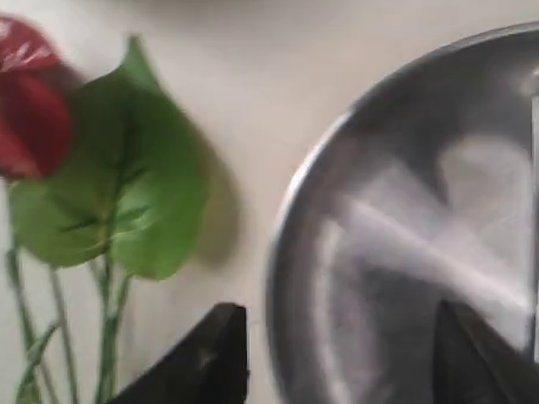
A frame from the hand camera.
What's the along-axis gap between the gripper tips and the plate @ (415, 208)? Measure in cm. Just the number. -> 12.5
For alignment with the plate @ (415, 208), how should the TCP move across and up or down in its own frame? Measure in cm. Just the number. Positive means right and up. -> [3.2, -2.0]
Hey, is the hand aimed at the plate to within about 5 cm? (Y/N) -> Y.
